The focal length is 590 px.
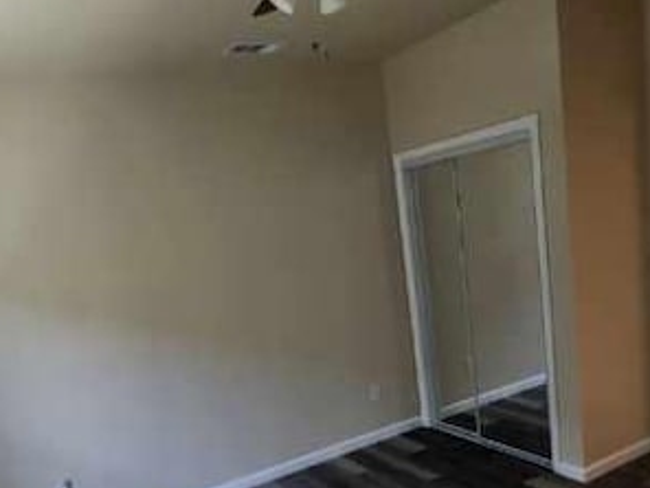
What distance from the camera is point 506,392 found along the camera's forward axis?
4070mm

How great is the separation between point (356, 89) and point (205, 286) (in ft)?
5.76

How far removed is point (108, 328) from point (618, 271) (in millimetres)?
2913

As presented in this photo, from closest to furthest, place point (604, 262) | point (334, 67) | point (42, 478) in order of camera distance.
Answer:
point (42, 478) < point (604, 262) < point (334, 67)

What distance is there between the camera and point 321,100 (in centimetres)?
416

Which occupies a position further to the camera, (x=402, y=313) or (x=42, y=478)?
(x=402, y=313)

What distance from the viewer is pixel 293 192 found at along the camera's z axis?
4.00 m

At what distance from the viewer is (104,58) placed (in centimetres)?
312

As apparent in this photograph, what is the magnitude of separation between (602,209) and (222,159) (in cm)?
217

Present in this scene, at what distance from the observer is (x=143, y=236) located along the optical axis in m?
3.40

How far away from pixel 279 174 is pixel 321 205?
14.6 inches

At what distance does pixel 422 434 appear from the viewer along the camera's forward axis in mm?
4366

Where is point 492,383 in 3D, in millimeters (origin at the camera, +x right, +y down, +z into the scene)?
(1134, 990, 4174)

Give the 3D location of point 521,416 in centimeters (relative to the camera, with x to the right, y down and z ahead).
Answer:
(126, 115, 393)

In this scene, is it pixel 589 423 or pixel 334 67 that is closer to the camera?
pixel 589 423

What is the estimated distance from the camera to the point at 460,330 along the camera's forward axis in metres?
4.35

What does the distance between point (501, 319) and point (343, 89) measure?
1.89 m

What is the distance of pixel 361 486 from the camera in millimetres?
3584

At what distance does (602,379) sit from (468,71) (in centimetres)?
193

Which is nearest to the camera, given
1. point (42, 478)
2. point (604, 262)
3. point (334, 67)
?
point (42, 478)

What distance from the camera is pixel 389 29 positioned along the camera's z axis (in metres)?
3.70

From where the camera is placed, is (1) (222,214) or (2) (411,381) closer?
(1) (222,214)

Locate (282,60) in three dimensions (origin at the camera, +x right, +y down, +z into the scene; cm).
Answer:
(-31, -113, 392)
